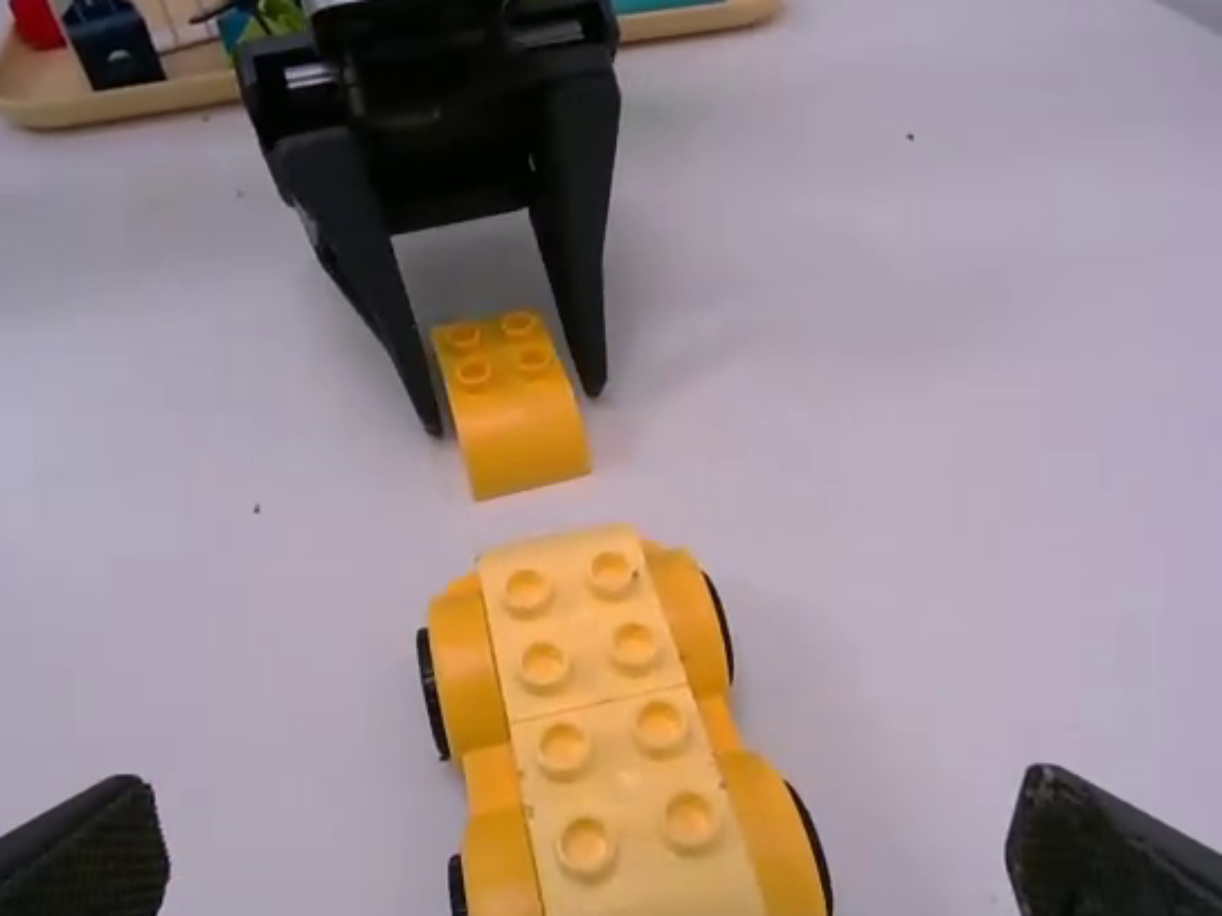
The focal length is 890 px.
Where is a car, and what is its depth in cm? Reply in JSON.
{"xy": [608, 734], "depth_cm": 14.5}
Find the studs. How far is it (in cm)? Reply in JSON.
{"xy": [586, 845], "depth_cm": 13.5}
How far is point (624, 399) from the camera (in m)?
0.257
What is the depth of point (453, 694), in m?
0.163
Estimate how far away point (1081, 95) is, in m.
0.372
